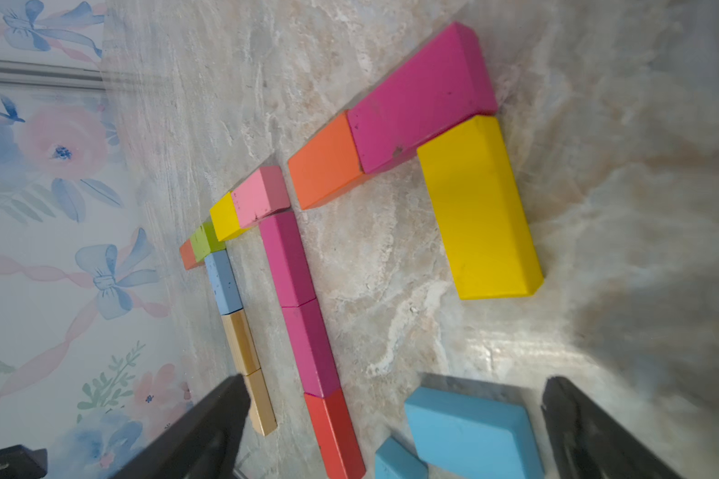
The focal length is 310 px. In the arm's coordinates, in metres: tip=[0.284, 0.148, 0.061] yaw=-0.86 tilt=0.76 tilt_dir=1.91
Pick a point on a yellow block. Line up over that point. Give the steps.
Yellow block: at (480, 210)
Where the gripper would land: (481, 326)
Gap right in the picture ≈ 0.005 m
Gap up in the picture ≈ 0.050 m
Picture right, in the arm's axes = (cos(yaw), sin(yaw)) = (cos(-0.86), sin(-0.86)) = (0.652, -0.758)
Picture up, in the arm's axes = (-sin(yaw), cos(yaw)) = (0.758, 0.652)
Move = gap right × picture right + gap up × picture up = 0.005 × (0.652, -0.758) + 0.050 × (0.758, 0.652) = (0.041, 0.029) m
Goal = tip + move = (0.284, 0.148) + (0.041, 0.029) = (0.325, 0.177) m
Length of the move = √(0.041² + 0.029²) = 0.050 m
Already lined up (within 0.02 m)? 0.050 ≥ 0.02, so no
